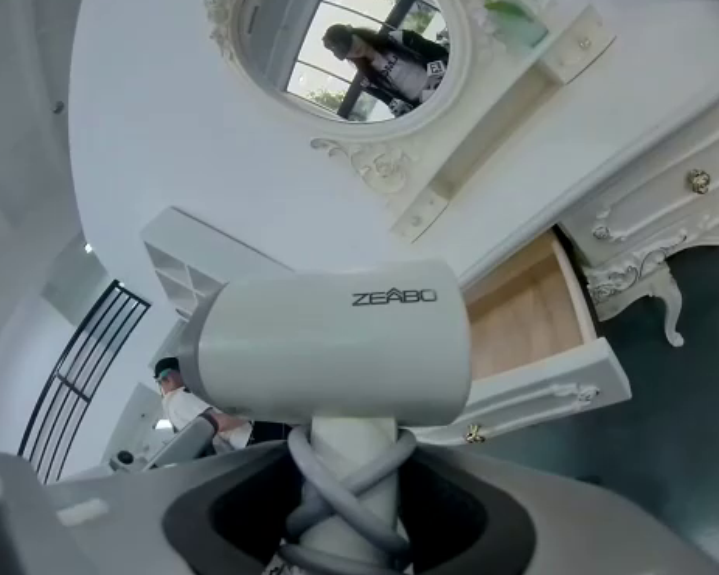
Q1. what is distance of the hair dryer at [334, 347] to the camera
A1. Maybe 0.078 metres.

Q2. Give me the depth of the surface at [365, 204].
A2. Around 0.812 metres.

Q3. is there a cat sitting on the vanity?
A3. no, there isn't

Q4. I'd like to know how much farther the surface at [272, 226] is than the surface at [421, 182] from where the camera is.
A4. Just about 0.423 metres.

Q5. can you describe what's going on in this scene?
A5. a gripper is holding up a pale hair dryer with its cord wrapped around the handle. behind it is an ornate white vanity with an open drawer and a mirror showing a person in a cap. another person is in the background near a black railing.

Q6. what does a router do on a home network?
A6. passes data between devices and the internet

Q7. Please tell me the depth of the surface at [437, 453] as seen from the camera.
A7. The camera is 0.075 metres from the surface at [437, 453].

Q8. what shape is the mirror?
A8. round or oval

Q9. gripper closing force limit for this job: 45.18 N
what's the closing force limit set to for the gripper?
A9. the closing force limit is 45.18 N.

